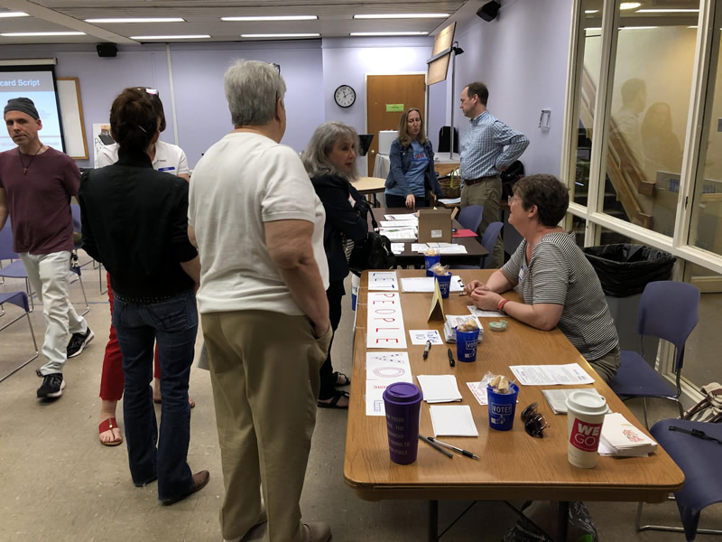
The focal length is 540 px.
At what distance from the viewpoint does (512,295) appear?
2428mm

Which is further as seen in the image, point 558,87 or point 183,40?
point 183,40

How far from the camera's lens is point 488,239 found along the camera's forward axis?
3732 mm

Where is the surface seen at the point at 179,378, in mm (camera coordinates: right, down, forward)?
(-687, 407, 2039)

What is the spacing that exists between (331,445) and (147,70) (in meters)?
9.17

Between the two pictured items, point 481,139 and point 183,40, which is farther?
point 183,40

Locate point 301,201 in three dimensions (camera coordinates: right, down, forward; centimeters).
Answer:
(-15, -18, 140)

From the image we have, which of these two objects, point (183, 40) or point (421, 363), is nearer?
point (421, 363)

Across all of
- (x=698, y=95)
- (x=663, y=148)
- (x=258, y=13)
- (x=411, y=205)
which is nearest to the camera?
(x=698, y=95)

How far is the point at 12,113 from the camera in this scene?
288 cm

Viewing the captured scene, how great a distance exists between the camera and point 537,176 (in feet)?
7.02

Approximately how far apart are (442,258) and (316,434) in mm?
1224

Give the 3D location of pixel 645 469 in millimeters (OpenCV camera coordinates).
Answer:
(645, 449, 1223)

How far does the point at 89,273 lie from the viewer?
5.96 m

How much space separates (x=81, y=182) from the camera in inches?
74.5

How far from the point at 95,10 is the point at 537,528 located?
23.3 ft

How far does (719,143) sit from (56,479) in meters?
3.58

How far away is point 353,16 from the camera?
7395 millimetres

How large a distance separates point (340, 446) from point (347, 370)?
90 cm

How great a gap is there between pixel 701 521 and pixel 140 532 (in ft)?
7.02

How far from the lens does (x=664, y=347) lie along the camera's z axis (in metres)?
3.12

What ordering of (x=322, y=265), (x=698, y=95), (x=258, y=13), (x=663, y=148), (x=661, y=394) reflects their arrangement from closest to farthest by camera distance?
(x=322, y=265), (x=661, y=394), (x=698, y=95), (x=663, y=148), (x=258, y=13)

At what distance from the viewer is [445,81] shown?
9227mm
